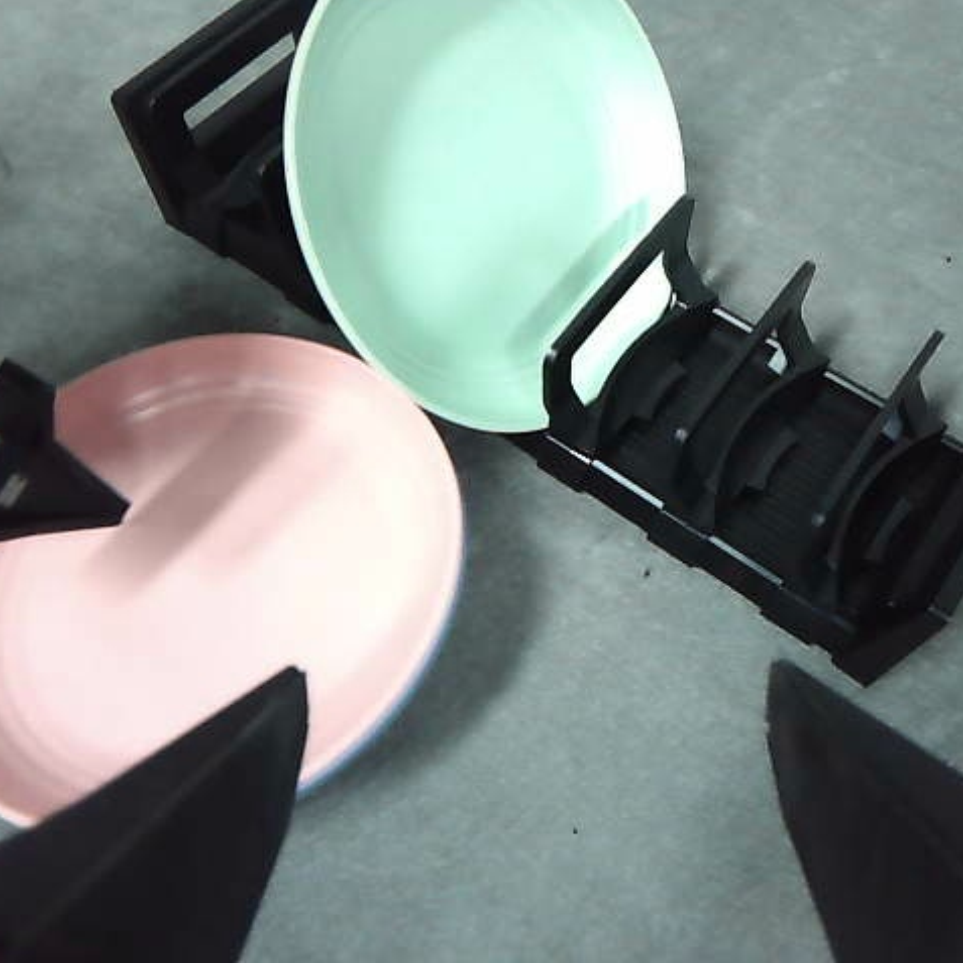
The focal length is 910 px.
[request] What lateral offset do the fingertips have to make up to be aligned with the black rack located at [782, 481]?
[reply] The off-center distance of the black rack located at [782, 481] from the gripper centerline is 0.107 m to the right.
[request] Determine if the end effector, advanced 0.1 m along its pointing direction, would still be short of the black rack located at [782, 481]. Yes or no?
[reply] yes
